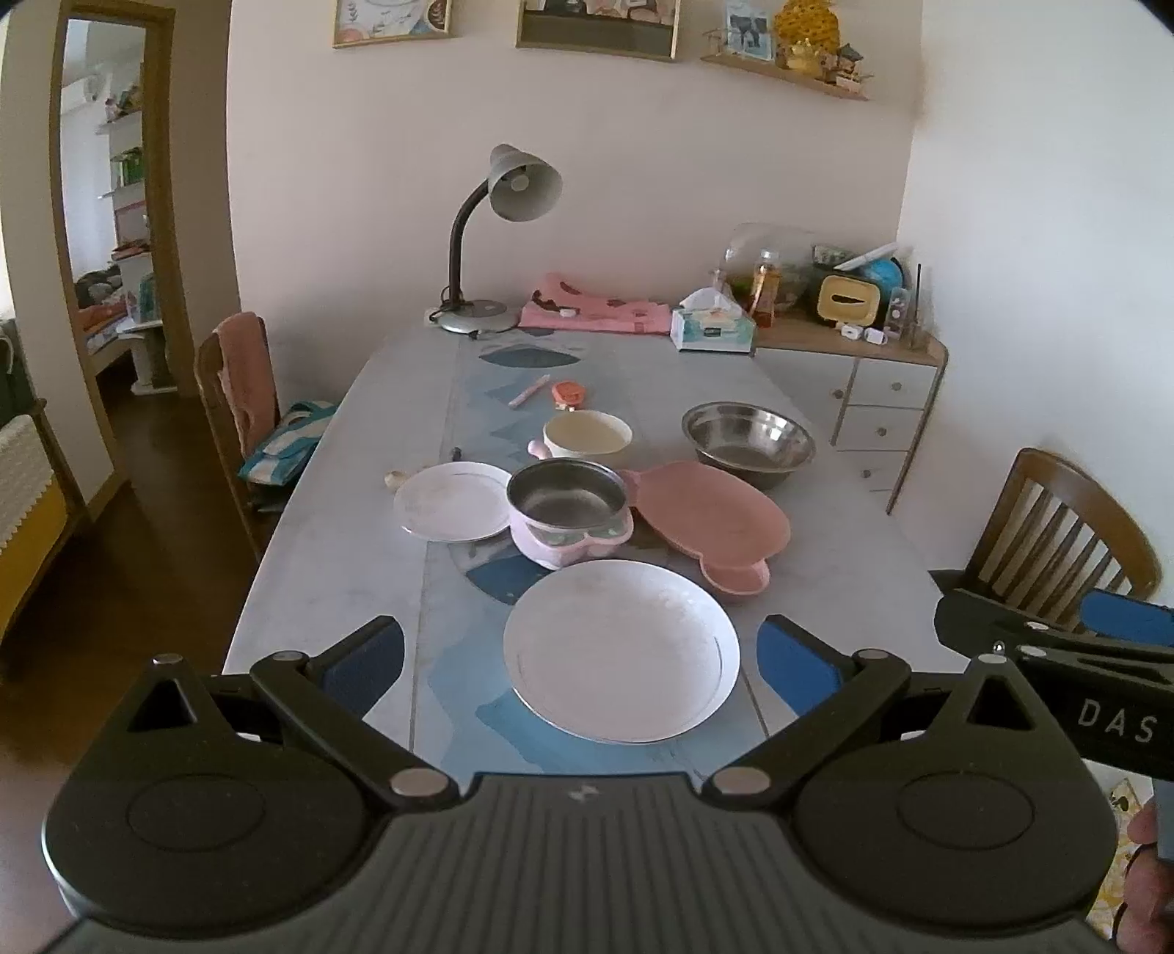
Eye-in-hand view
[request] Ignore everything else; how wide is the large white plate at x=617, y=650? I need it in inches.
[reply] 8.0 inches
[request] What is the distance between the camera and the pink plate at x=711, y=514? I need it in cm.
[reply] 64.9 centimeters
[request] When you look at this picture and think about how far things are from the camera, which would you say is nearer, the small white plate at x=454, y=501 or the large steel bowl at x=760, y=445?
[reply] the small white plate
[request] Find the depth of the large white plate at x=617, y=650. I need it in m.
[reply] 0.497 meters
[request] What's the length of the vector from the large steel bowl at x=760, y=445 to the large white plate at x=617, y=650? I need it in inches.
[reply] 17.1 inches
